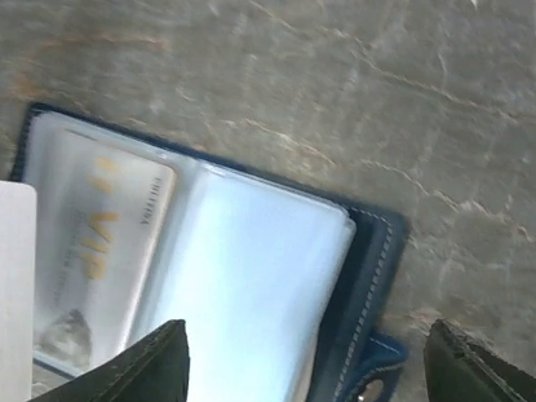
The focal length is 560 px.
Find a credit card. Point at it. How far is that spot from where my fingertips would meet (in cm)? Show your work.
Where the fingertips would meet: at (306, 331), depth ≈ 15.0 cm
Credit card: at (103, 188), depth ≈ 20.7 cm
Forward = object depth − fingertip depth = 20.7 − 15.0 = 5.7 cm
Right of the fingertips ≈ -7.6 cm
Down from the fingertips ≈ -4.6 cm
Distance = √(forward² + right² + down²) = √(5.7² + (-7.6)² + (-4.6)²) = 10.6 cm
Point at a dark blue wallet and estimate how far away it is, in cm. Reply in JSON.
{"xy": [358, 356], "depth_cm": 19.0}
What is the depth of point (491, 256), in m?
0.18
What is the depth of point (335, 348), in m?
0.19
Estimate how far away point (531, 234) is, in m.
0.18
